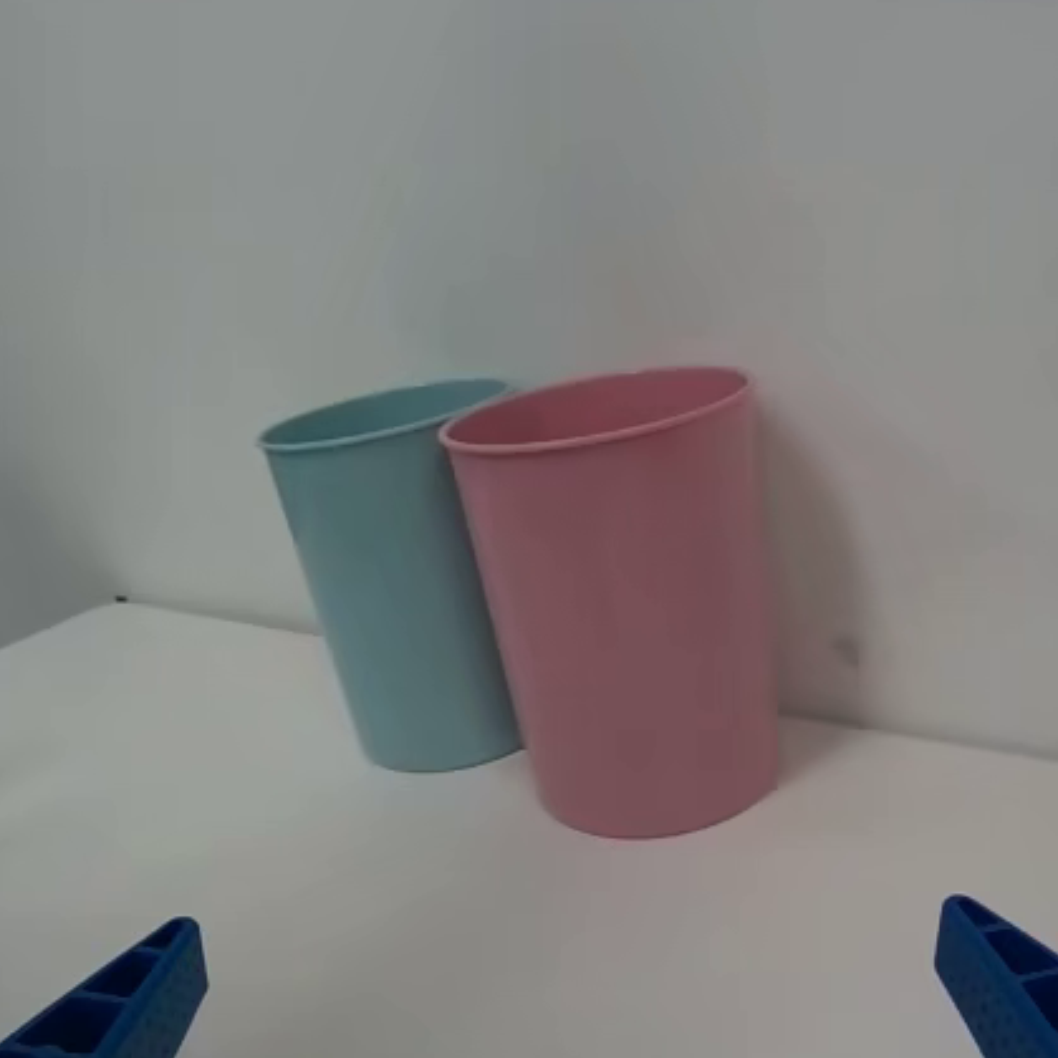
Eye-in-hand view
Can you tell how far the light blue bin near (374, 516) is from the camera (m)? around 0.568 meters
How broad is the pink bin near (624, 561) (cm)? around 14.4 centimeters
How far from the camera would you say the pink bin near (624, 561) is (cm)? around 47.2 centimeters
